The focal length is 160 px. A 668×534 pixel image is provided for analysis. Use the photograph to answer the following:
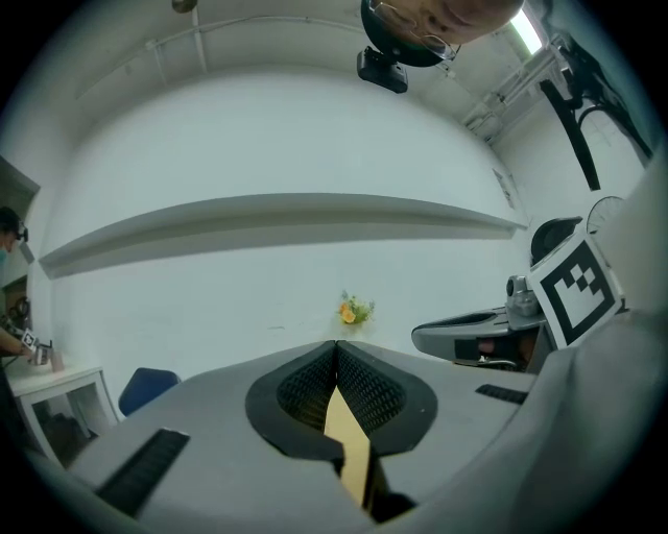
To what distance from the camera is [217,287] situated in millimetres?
663

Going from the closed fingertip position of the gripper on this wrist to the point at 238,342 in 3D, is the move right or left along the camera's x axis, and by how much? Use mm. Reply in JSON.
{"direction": "left", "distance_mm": 447}

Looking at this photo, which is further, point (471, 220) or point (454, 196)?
point (471, 220)

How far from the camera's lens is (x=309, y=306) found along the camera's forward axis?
0.751 meters

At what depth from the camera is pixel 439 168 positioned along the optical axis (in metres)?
1.025

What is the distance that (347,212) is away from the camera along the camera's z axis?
0.903 meters

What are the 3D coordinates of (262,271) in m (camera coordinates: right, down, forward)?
(-0.345, 0.023, 0.735)

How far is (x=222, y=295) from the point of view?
661 mm

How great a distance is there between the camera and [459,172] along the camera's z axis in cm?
112.9

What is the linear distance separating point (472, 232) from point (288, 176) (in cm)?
177.3

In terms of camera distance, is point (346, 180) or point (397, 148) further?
point (397, 148)

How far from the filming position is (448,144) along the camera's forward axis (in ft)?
4.095

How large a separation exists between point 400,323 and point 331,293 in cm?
45.3

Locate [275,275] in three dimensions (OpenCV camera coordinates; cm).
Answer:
(-28.3, 4.4, 74.6)

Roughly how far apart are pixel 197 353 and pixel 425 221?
5.474 ft

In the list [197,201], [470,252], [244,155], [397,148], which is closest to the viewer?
[197,201]

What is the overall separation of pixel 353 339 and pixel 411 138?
1.597m

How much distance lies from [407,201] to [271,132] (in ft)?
2.873

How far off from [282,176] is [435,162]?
1.246 metres

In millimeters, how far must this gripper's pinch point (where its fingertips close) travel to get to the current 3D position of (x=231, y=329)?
754

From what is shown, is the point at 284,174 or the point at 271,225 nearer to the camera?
the point at 284,174

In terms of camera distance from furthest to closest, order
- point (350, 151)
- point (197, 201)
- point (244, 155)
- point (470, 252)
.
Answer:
point (470, 252), point (350, 151), point (244, 155), point (197, 201)

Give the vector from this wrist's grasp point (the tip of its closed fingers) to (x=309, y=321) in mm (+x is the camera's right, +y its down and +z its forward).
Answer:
(-120, 213, 623)

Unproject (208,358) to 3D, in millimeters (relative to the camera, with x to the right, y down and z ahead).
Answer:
(-593, 437, 571)

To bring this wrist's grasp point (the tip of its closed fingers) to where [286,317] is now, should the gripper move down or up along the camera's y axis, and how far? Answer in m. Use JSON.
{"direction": "down", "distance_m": 0.188}

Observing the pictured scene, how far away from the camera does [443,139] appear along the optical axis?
49.24 inches

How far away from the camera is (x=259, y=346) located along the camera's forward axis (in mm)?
648
